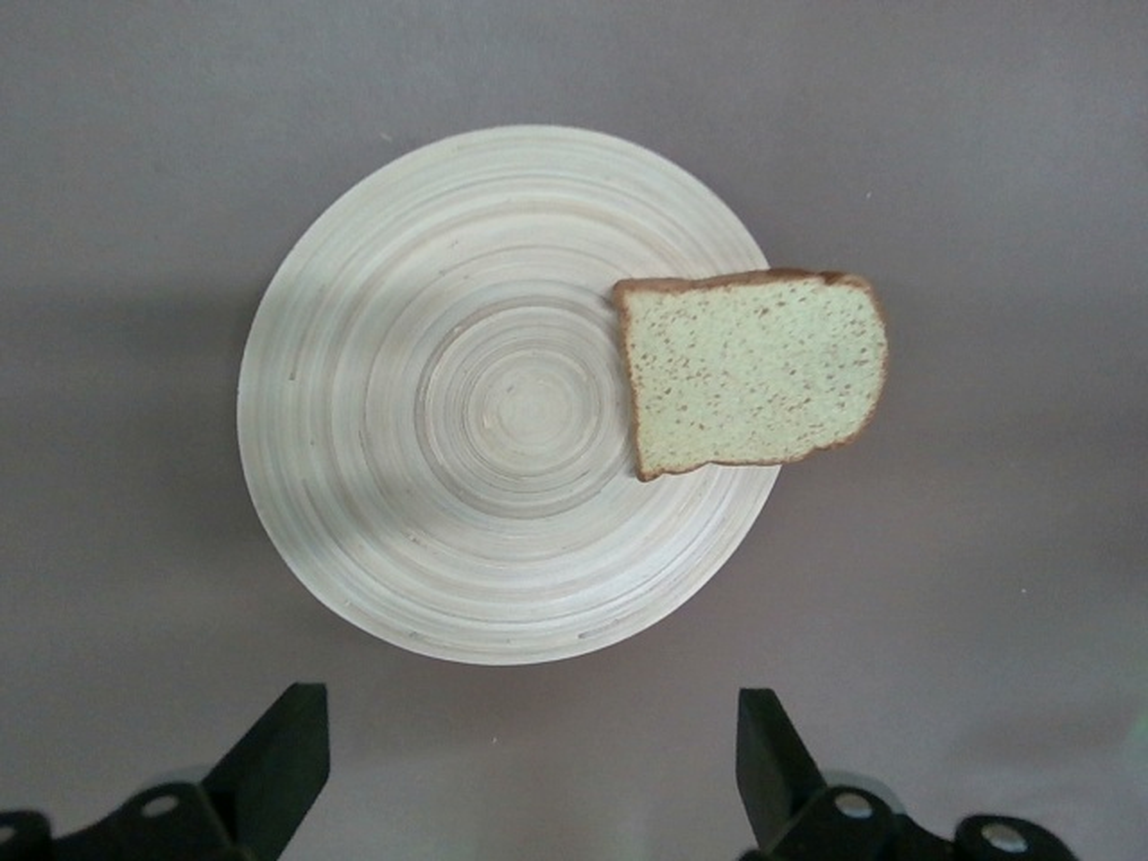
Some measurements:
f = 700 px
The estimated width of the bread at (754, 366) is fourteen centimetres.
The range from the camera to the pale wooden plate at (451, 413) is thirty-eight centimetres.
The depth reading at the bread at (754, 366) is thirty-eight centimetres.
